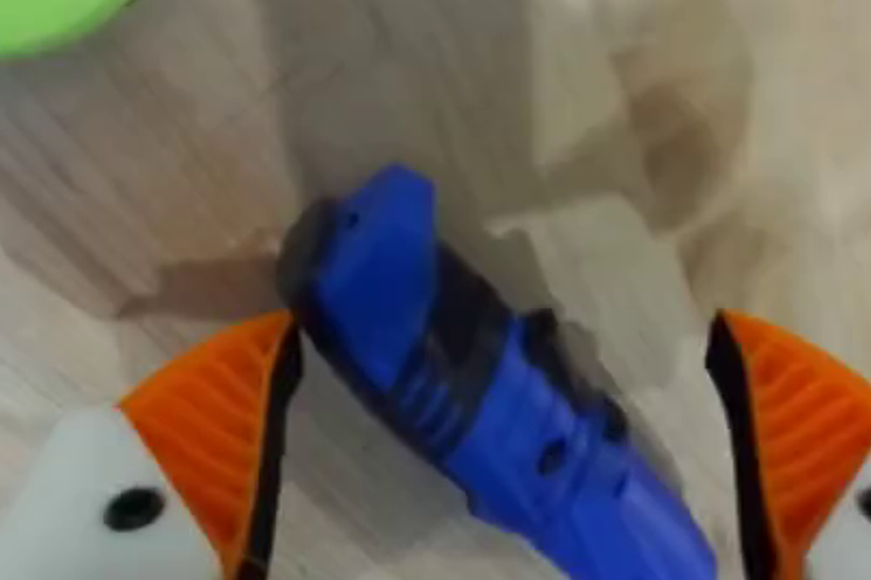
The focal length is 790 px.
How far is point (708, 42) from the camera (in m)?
0.201
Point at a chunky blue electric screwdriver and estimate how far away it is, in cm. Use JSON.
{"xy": [451, 363], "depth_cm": 18.7}
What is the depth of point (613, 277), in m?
0.237
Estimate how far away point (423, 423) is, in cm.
19.1
